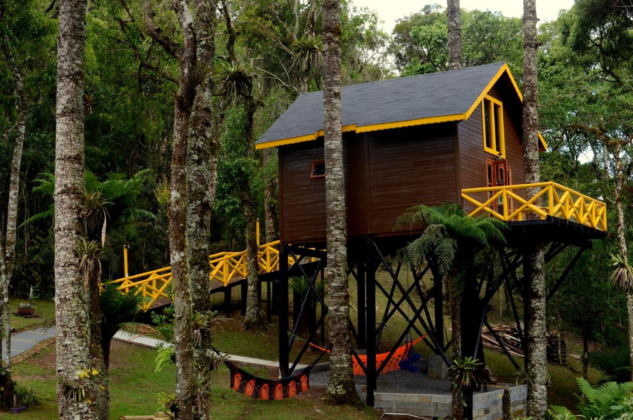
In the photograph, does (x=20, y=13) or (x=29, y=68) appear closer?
(x=20, y=13)

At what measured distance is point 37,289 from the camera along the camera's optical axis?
27.5 metres

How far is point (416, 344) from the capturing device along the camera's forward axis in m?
28.1

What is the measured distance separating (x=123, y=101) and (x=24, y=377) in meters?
17.6

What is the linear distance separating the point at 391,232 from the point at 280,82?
2142 cm

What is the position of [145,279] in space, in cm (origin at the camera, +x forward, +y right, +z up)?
(2664, -682, -277)

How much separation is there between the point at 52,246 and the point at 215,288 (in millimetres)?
8230

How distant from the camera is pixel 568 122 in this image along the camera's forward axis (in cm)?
2880

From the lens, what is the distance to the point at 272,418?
49.1ft

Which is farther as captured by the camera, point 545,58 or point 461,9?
point 461,9

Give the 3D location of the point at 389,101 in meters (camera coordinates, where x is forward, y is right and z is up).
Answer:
(19.42, 2.12, 3.14)

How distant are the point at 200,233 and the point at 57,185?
3.24 m

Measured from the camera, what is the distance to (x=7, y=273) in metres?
14.9

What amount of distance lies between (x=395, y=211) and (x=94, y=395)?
9.92 metres

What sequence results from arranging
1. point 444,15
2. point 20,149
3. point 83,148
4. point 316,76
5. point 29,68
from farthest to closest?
point 444,15 → point 316,76 → point 29,68 → point 20,149 → point 83,148

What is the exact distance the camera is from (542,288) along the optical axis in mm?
17188

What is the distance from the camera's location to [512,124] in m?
20.9

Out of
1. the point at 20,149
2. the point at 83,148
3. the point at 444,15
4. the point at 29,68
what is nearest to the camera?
the point at 83,148

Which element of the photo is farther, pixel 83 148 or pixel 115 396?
pixel 115 396

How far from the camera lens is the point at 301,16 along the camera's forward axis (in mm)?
35219

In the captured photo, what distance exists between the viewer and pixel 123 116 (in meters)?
31.9

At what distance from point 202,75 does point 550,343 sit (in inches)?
838

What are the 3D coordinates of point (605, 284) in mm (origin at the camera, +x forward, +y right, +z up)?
(23750, 10307, -2660)
